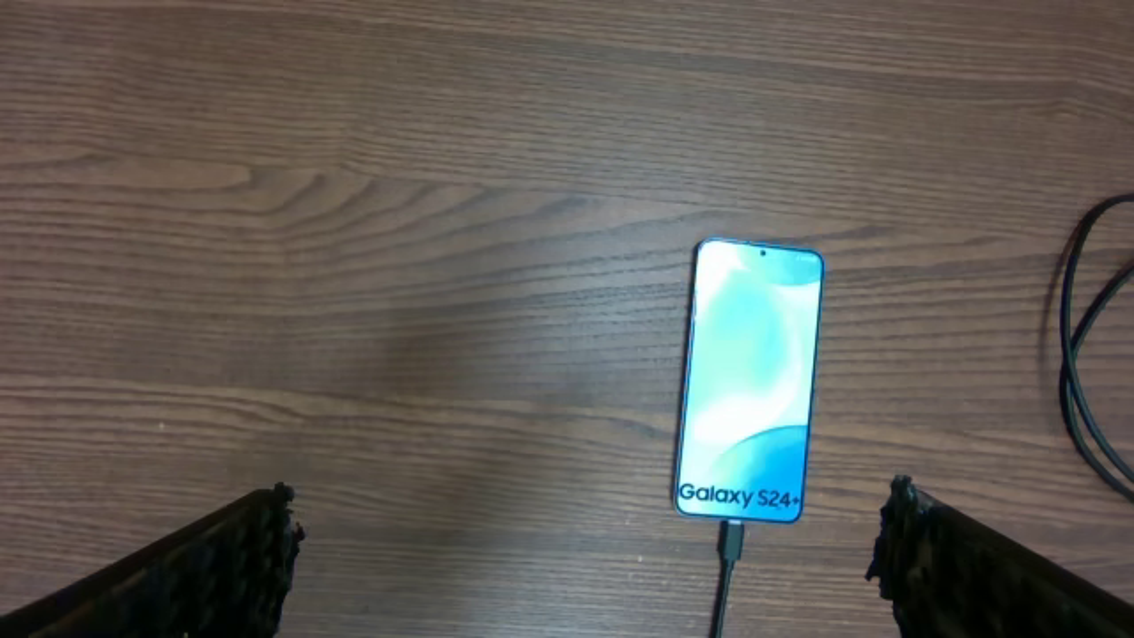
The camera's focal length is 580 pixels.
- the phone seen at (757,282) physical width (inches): 2.9
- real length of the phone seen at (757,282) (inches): 6.1
